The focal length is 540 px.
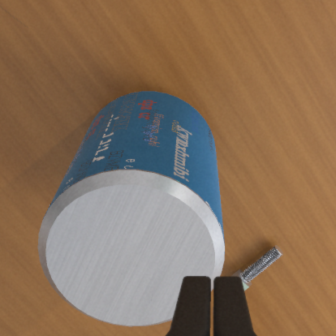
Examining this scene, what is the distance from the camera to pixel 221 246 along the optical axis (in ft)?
0.70

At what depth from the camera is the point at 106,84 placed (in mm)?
299

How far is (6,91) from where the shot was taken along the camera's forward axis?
303 mm

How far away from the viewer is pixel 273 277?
347 mm

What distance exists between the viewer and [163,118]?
0.843 ft

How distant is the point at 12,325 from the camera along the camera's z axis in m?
0.37

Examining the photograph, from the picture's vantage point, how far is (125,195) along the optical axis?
0.20 m

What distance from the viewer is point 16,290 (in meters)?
0.36

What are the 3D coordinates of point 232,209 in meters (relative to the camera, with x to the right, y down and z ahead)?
(0.039, 0.025, 0.327)

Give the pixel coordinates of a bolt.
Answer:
(258, 266)

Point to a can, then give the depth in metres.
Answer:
(136, 212), 0.205 metres
